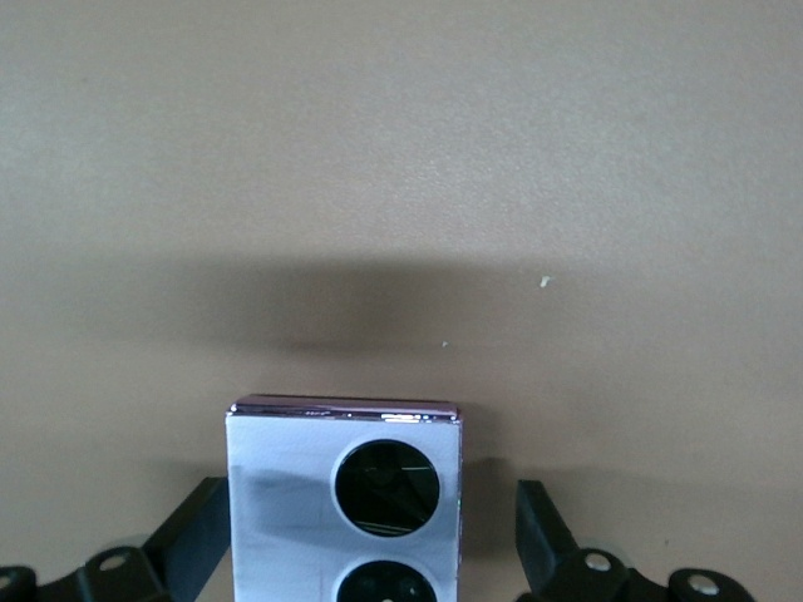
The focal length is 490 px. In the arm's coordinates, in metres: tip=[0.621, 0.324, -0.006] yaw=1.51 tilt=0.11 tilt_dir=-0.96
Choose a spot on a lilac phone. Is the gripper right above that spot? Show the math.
Lilac phone: pixel (345, 496)
Going straight down, the gripper lands at: (374, 490)
Gap right in the picture ≈ -0.007 m
Gap up in the picture ≈ 0.006 m
Picture right, in the arm's axes = (cos(yaw), sin(yaw)) = (cos(1.51), sin(1.51)) = (0.061, 0.998)
Picture up, in the arm's axes = (-sin(yaw), cos(yaw)) = (-0.998, 0.061)
Move = gap right × picture right + gap up × picture up = -0.007 × (0.061, 0.998) + 0.006 × (-0.998, 0.061) = (-0.006, -0.007) m
Goal = tip + move = (0.621, 0.324) + (-0.006, -0.007) = (0.615, 0.317) m
Distance to move = √((-0.006)² + (-0.007)²) = 0.009 m
Lined up (within 0.02 m)? 0.009 < 0.02, so yes
